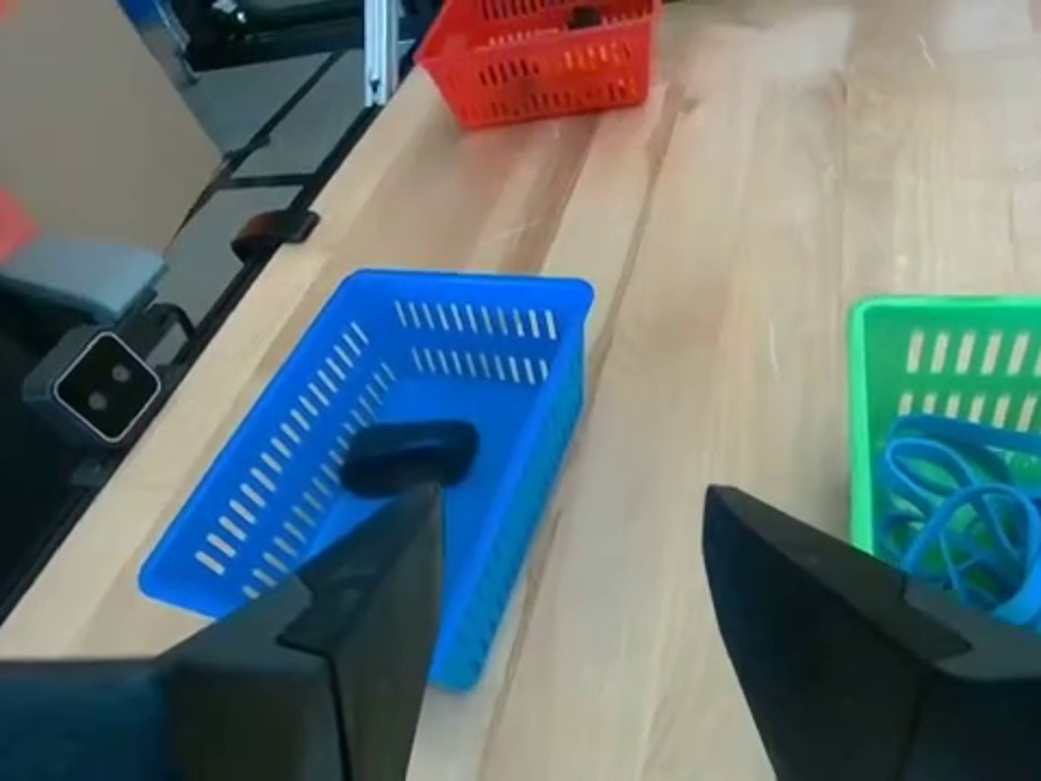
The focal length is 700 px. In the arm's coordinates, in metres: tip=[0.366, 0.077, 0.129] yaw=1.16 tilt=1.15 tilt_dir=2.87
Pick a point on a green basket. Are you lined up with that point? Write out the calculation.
Green basket: pixel (903, 346)
Going straight down, the gripper lands at: (675, 763)
Gap right in the image ≈ 0.093 m
Gap up in the image ≈ 0.102 m
Image right, in the arm's axes = (cos(yaw), sin(yaw)) = (cos(1.16), sin(1.16)) = (0.399, 0.917)
Image up, in the arm's axes = (-sin(yaw), cos(yaw)) = (-0.917, 0.399)
Move = gap right × image right + gap up × image up = 0.093 × (0.399, 0.917) + 0.102 × (-0.917, 0.399) = (-0.056, 0.126) m
Goal = tip + move = (0.366, 0.077) + (-0.056, 0.126) = (0.310, 0.203) m
Distance to move = √((-0.056)² + 0.126²) = 0.138 m
Lined up (within 0.02 m)? 0.138 ≥ 0.02, so no
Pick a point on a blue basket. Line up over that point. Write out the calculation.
Blue basket: pixel (285, 510)
Going straight down, the gripper lands at: (675, 763)
Gap right in the image ≈ -0.133 m
Gap up in the image ≈ 0.092 m
Image right, in the arm's axes = (cos(yaw), sin(yaw)) = (cos(1.16), sin(1.16)) = (0.399, 0.917)
Image up, in the arm's axes = (-sin(yaw), cos(yaw)) = (-0.917, 0.399)
Move = gap right × image right + gap up × image up = -0.133 × (0.399, 0.917) + 0.092 × (-0.917, 0.399) = (-0.137, -0.085) m
Goal = tip + move = (0.366, 0.077) + (-0.137, -0.085) = (0.229, -0.008) m
Distance to move = √((-0.137)² + (-0.085)²) = 0.161 m
Lined up already (within 0.02 m)? 0.161 ≥ 0.02, so no
